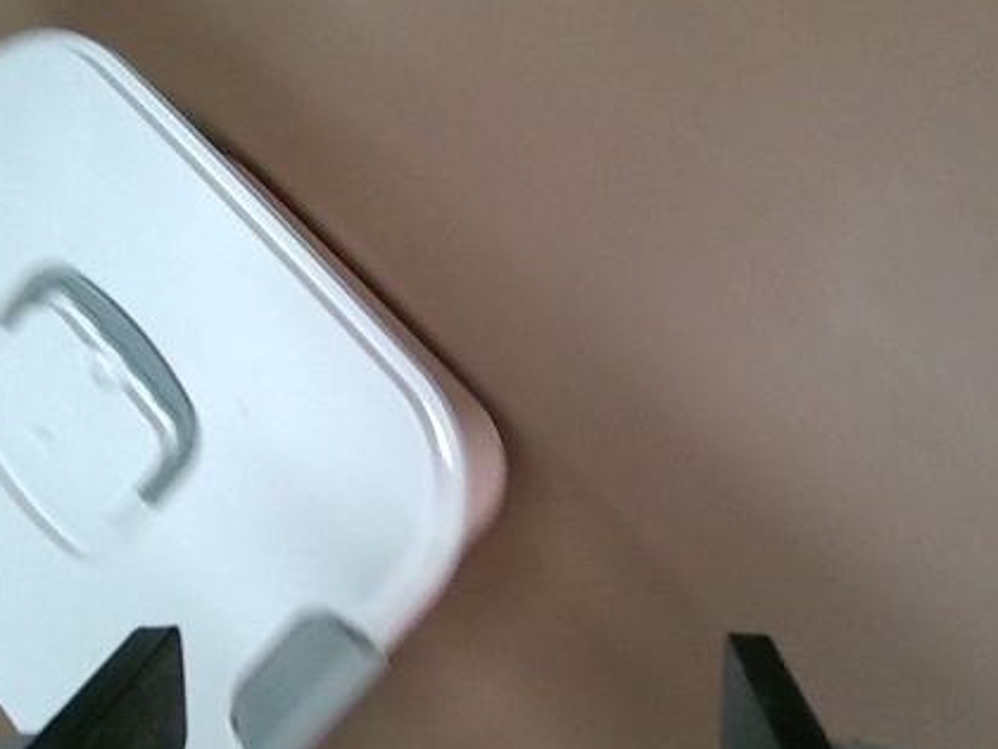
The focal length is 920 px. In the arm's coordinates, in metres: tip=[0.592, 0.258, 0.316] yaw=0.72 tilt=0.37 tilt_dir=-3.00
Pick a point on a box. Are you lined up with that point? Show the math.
Box: at (115, 410)
Going straight down, the gripper lands at: (689, 485)
Offset right in the picture: about -0.216 m
Offset up in the picture: about 0.042 m
Picture right, in the arm's axes = (cos(yaw), sin(yaw)) = (cos(0.72), sin(0.72)) = (0.752, 0.659)
Picture up, in the arm's axes = (-sin(yaw), cos(yaw)) = (-0.659, 0.752)
Move = offset right * picture right + offset up * picture up = -0.216 * (0.752, 0.659) + 0.042 * (-0.659, 0.752) = (-0.190, -0.111) m
Target = tip + move = (0.592, 0.258) + (-0.190, -0.111) = (0.402, 0.147) m
Length of the move = sqrt((-0.190)^2 + (-0.111)^2) = 0.220 m
Lined up (within 0.02 m)? 0.220 >= 0.02, so no
